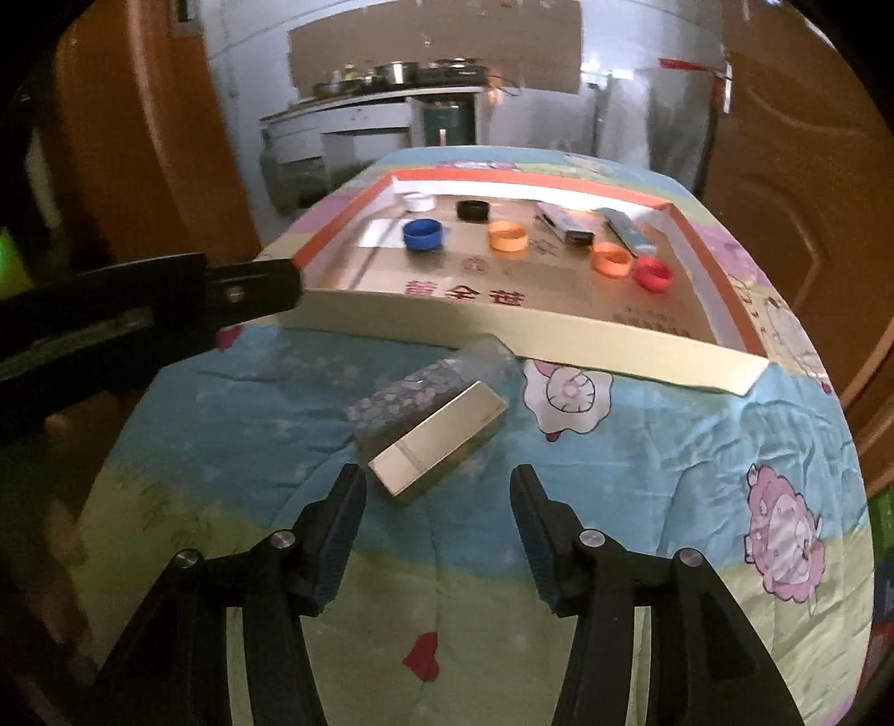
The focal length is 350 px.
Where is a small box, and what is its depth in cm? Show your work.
Location: (470, 414)
Edges: (426, 418), (452, 454)
Span in the image = √((452 − 426)² + (454 − 418)²) = 44 px
Actual span ≈ 1.7 cm
Distance = focal length × actual span / span in the image = 350 × 1.7 / 44 = 13.5 cm
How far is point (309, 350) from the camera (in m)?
0.190
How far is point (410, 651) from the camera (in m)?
0.094
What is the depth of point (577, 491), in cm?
12.8
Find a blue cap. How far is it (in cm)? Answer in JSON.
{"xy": [423, 235], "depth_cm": 24.0}
